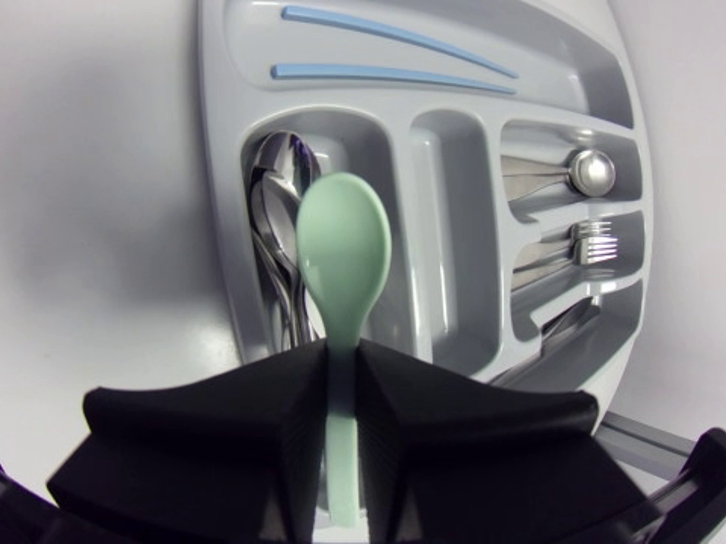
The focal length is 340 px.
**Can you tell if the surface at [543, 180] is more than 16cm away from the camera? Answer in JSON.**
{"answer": true}

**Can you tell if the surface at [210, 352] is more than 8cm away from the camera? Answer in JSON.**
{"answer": true}

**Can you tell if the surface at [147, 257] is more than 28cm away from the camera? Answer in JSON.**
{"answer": false}

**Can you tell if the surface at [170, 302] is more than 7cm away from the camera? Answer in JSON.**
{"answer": true}

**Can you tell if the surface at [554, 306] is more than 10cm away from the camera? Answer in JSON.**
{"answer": true}

